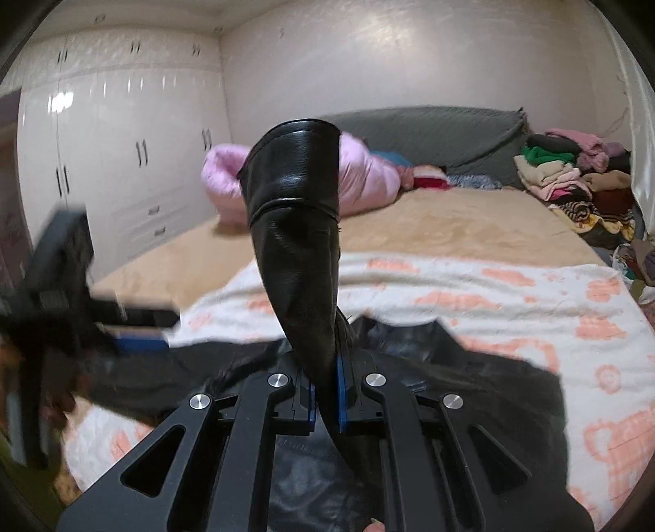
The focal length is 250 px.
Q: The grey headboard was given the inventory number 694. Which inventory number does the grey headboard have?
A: Number 694
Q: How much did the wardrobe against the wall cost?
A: The photo can't show what the wardrobe cost.
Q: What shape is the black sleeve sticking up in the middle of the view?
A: A tube, narrowing downwards
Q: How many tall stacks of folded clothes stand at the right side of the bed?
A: There is one stack.
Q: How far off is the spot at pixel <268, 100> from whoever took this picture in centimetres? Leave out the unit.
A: 209
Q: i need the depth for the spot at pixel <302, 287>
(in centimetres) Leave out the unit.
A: 8
